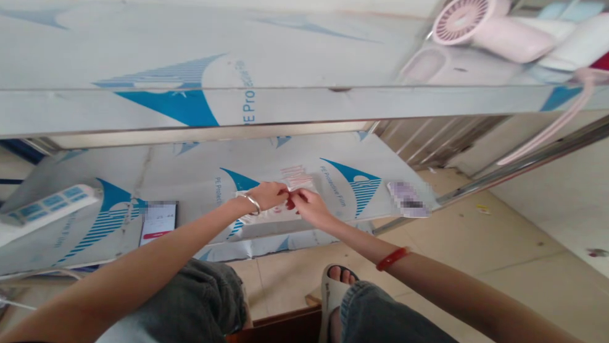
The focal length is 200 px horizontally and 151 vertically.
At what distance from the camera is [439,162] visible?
1662 mm

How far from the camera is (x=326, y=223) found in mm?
342

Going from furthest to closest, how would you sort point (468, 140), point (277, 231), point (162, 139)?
point (468, 140) → point (162, 139) → point (277, 231)

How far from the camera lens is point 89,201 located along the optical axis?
43.3cm

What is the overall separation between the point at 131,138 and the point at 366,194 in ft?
2.736

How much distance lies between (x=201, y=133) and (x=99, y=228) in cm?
51.2

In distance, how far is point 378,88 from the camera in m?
0.154

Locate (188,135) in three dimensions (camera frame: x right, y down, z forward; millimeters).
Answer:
(-436, -179, 696)

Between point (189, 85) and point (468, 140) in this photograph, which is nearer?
point (189, 85)

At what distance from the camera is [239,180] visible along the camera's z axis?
0.598 metres

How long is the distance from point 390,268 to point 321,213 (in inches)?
5.41

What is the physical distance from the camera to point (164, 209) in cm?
47.1

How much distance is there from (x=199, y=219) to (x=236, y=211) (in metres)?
0.054

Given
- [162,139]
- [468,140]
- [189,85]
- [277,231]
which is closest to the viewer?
[189,85]

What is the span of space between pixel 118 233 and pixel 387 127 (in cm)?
105.6

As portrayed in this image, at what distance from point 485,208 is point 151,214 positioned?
1708 mm

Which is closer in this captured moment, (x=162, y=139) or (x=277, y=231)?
(x=277, y=231)

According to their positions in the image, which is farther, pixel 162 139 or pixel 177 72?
pixel 162 139

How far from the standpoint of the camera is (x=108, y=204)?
0.451m

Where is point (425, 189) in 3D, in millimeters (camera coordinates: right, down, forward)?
(369, 77, 664)

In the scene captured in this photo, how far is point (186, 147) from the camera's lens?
0.659 meters

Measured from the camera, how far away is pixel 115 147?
1.974 ft

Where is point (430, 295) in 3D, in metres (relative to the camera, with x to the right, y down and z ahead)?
(0.156, 0.208, 0.260)
